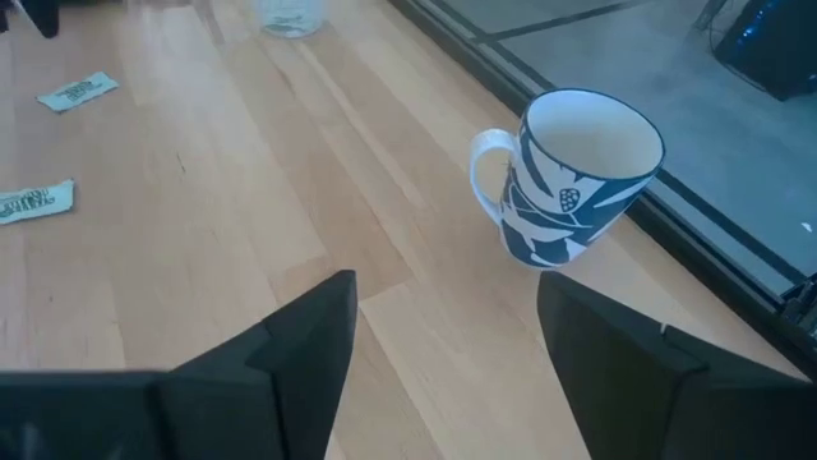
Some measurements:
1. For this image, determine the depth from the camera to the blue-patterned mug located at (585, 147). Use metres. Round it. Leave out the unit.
0.30
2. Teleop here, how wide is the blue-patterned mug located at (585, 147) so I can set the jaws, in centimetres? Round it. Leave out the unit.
12
